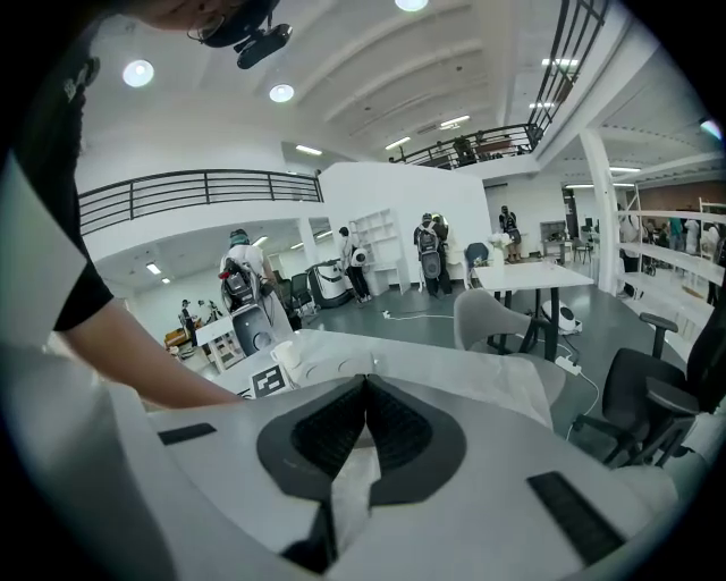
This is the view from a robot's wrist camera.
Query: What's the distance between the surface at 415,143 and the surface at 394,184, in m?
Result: Straight line: 5.310 m.
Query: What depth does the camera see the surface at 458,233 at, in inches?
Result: It's roughly 125.1 in from the lens.
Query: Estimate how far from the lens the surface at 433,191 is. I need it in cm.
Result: 313.3 cm.
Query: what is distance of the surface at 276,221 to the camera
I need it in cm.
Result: It's about 375.4 cm away.
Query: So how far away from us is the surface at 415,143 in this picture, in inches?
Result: Its depth is about 243.5 in.
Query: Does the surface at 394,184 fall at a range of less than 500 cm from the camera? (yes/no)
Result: Yes
